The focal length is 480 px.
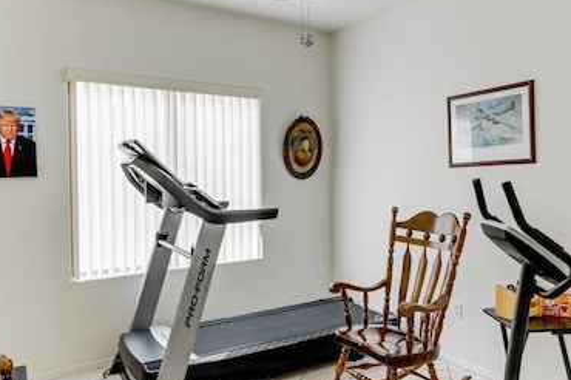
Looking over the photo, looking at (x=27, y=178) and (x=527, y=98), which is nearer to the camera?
(x=527, y=98)

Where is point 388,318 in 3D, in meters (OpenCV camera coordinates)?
(0.72, 0.89, 3.29)

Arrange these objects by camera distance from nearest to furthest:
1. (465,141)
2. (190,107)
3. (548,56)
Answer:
1. (548,56)
2. (465,141)
3. (190,107)

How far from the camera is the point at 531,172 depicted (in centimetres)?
281

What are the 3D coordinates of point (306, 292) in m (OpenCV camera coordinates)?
(0.21, 0.95, 4.48)

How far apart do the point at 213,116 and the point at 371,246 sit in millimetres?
1717

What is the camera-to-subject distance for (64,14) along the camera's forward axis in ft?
11.3

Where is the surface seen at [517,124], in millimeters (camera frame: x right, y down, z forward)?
(1452, -409, 2879)

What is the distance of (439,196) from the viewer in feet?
11.4

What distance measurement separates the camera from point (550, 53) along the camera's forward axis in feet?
8.81

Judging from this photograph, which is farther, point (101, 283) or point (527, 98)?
point (101, 283)

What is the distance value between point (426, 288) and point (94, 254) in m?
2.37

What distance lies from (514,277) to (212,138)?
2508 mm

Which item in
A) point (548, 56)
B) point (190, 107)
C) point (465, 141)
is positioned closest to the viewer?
point (548, 56)

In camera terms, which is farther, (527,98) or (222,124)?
(222,124)

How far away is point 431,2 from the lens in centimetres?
347

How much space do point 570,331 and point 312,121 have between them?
9.48 ft

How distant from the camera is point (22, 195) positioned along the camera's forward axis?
3343mm

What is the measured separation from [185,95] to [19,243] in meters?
1.56

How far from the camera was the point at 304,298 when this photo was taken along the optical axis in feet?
14.6

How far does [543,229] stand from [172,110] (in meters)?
2.77

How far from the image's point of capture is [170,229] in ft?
11.2

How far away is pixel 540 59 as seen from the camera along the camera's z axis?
8.98ft
